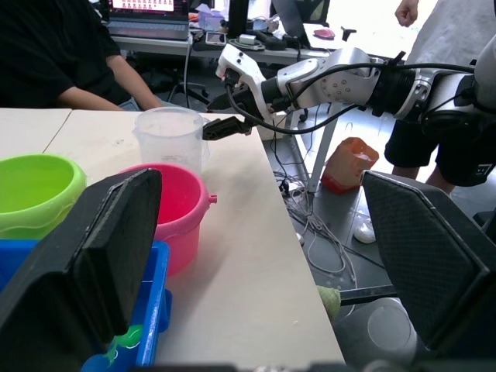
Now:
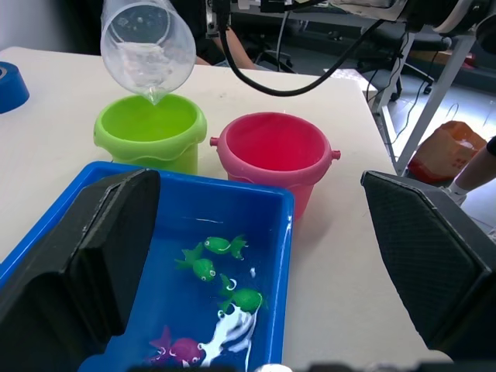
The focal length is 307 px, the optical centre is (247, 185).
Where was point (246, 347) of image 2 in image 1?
out of view
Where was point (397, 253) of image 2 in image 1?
on the gripper
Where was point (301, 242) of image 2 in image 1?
[194, 287]
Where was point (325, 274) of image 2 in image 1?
[216, 318]
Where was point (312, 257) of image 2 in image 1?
[204, 302]
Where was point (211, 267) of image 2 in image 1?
hidden
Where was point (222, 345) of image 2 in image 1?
out of view
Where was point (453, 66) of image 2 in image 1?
hidden
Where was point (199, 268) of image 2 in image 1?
hidden
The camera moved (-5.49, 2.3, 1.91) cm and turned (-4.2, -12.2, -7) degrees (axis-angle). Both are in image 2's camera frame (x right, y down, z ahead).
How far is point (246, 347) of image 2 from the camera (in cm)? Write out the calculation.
In image 1: out of view, so can't triangulate
Estimated depth: about 23.3 cm
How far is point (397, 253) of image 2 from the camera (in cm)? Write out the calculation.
In image 1: it moves with the camera, so can't triangulate
Estimated depth: about 8.0 cm
